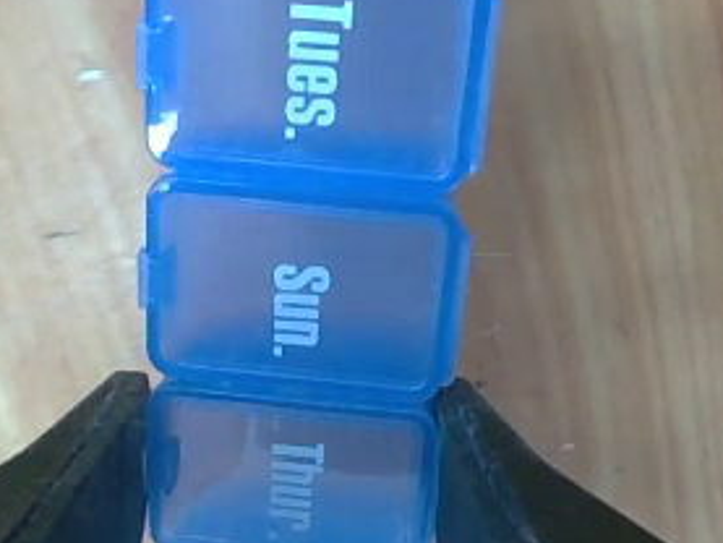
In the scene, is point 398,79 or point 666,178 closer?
point 398,79

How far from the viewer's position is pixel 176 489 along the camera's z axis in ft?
0.45

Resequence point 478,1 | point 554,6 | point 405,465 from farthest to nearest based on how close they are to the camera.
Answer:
point 554,6 > point 405,465 > point 478,1

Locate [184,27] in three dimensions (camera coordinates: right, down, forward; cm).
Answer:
(-2.0, -2.7, 11.3)

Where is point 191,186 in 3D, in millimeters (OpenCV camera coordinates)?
(-20, -10, 121)

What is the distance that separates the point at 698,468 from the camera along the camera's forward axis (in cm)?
18.5

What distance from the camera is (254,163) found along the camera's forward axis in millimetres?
118

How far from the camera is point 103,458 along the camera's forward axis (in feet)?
0.37

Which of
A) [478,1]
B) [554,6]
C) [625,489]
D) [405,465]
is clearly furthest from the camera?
[625,489]

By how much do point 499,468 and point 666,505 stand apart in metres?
0.09

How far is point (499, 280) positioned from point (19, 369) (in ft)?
0.29

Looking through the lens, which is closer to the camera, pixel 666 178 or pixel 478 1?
pixel 478 1

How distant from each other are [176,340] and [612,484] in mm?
95

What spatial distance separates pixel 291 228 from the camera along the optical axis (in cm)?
12.1

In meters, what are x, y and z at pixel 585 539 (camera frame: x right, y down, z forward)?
(0.019, 0.023, 0.088)

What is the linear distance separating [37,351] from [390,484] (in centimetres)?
7.9

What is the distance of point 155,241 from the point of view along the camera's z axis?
0.12 metres

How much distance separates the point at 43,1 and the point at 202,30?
2.39 inches

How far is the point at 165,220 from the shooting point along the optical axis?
0.12 m

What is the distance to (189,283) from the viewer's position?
0.12 meters

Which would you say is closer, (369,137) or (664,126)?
(369,137)

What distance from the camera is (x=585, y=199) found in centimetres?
16.9

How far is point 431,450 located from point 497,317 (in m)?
0.05
